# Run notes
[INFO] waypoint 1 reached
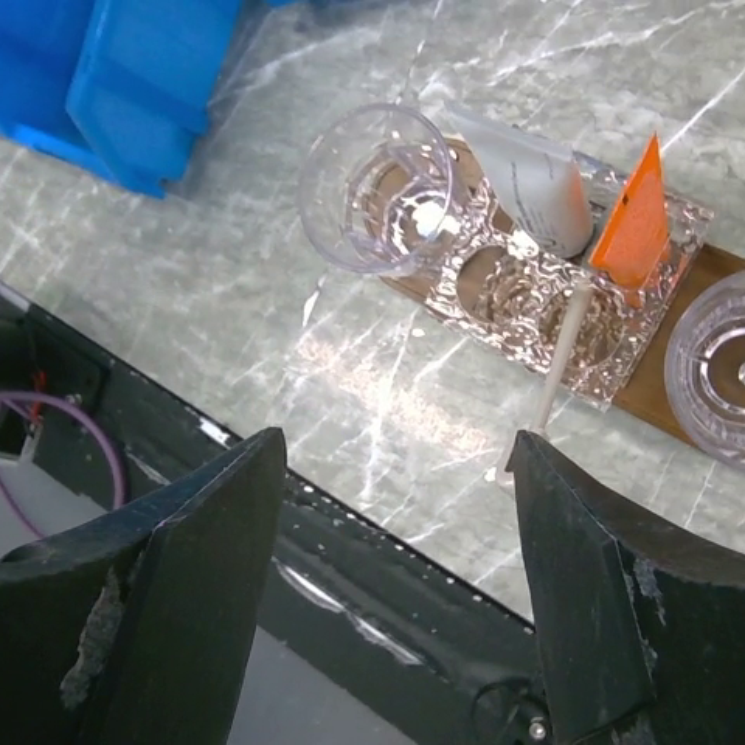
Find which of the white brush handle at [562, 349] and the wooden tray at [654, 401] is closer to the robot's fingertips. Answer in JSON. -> {"value": "white brush handle"}
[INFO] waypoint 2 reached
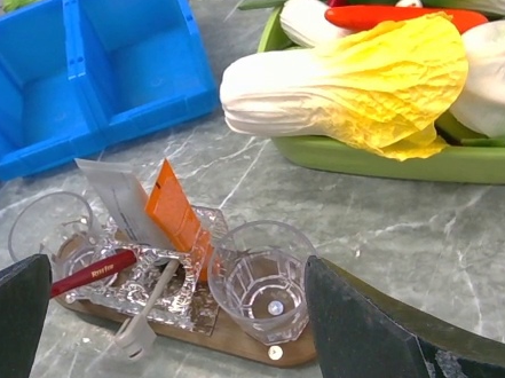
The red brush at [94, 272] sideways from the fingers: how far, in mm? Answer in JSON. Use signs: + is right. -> {"right_mm": -75}
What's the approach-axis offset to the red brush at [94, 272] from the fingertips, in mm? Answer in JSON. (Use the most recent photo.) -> {"value_mm": 118}
